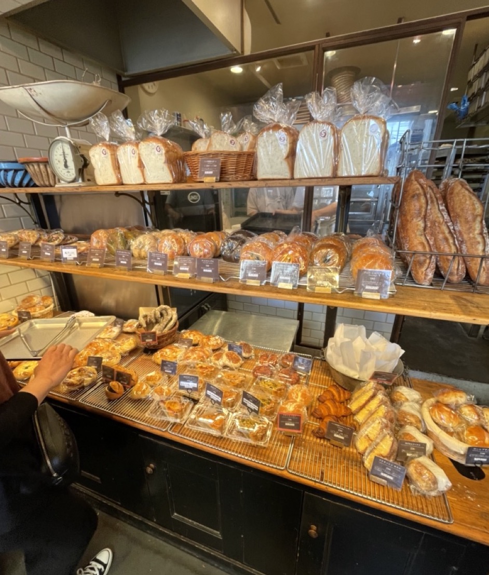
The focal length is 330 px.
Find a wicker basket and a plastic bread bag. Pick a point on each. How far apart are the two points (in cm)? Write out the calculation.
Wicker basket: pixel (228, 164), depth ≈ 90.2 cm
Plastic bread bag: pixel (365, 131), depth ≈ 77.7 cm
Difference in the image plane ≈ 33.5 cm
Depth difference = 90.2 − 77.7 = 12.5 cm
Distance = √(difference in the image plane² + depth difference²) = √(33.5² + 12.5²) = 35.8 cm
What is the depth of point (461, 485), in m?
0.799
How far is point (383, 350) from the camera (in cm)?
104.0
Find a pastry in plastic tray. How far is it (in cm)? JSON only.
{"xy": [249, 428], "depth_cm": 91.8}
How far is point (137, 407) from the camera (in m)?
1.042
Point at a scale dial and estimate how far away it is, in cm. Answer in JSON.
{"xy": [65, 160], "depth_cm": 111.9}
